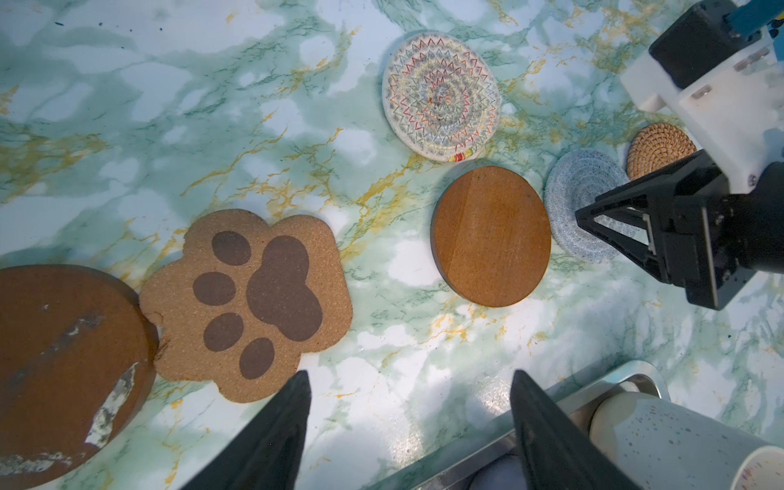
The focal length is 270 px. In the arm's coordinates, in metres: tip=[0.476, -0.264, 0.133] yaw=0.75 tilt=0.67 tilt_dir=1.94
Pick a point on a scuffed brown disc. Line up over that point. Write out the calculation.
Scuffed brown disc: pixel (491, 223)
Going straight down, the gripper lands at: (362, 325)
Offset right in the image ≈ 0.104 m
Offset up in the image ≈ 0.074 m
Image right, in the arm's axes = (cos(yaw), sin(yaw)) = (cos(0.75), sin(0.75)) = (0.732, 0.682)
Image up, in the arm's axes = (-sin(yaw), cos(yaw)) = (-0.682, 0.732)
Move = offset right * image right + offset up * image up = 0.104 * (0.732, 0.682) + 0.074 * (-0.682, 0.732) = (0.026, 0.125) m
New position = tip + move = (0.476, -0.264) + (0.026, 0.125) = (0.502, -0.139) m
Length of the move = sqrt(0.026^2 + 0.125^2) = 0.128 m
Lined up to begin with (within 0.02 m)? 0.128 >= 0.02, so no
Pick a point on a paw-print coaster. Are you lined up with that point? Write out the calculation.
Paw-print coaster: pixel (249, 303)
Going straight down, the gripper lands at: (362, 325)
Offset right in the image ≈ -0.076 m
Offset up in the image ≈ 0.018 m
Image right, in the arm's axes = (cos(yaw), sin(yaw)) = (cos(0.75), sin(0.75)) = (0.732, 0.682)
Image up, in the arm's axes = (-sin(yaw), cos(yaw)) = (-0.682, 0.732)
Move = offset right * image right + offset up * image up = -0.076 * (0.732, 0.682) + 0.018 * (-0.682, 0.732) = (-0.068, -0.039) m
New position = tip + move = (0.476, -0.264) + (-0.068, -0.039) = (0.408, -0.303) m
Length of the move = sqrt((-0.068)^2 + (-0.039)^2) = 0.078 m
Lined up (within 0.02 m)? 0.078 >= 0.02, so no
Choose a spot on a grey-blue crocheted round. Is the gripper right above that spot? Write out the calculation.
Grey-blue crocheted round: pixel (584, 174)
Going straight down, the gripper lands at: (362, 325)
Offset right in the image ≈ 0.209 m
Offset up in the image ≈ 0.123 m
Image right, in the arm's axes = (cos(yaw), sin(yaw)) = (cos(0.75), sin(0.75)) = (0.732, 0.682)
Image up, in the arm's axes = (-sin(yaw), cos(yaw)) = (-0.682, 0.732)
Move = offset right * image right + offset up * image up = 0.209 * (0.732, 0.682) + 0.123 * (-0.682, 0.732) = (0.069, 0.233) m
New position = tip + move = (0.476, -0.264) + (0.069, 0.233) = (0.545, -0.031) m
Length of the move = sqrt(0.069^2 + 0.233^2) = 0.243 m
Lined up (within 0.02 m)? 0.243 >= 0.02, so no
